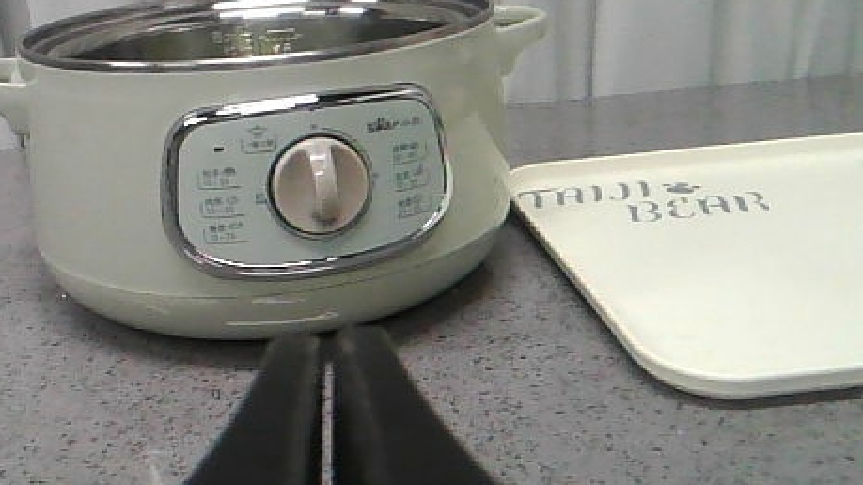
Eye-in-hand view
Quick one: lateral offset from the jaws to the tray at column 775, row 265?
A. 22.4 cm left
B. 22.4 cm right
B.
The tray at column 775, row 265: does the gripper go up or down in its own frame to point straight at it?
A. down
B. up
A.
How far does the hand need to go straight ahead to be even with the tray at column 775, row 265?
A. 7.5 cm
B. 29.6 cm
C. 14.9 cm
B.
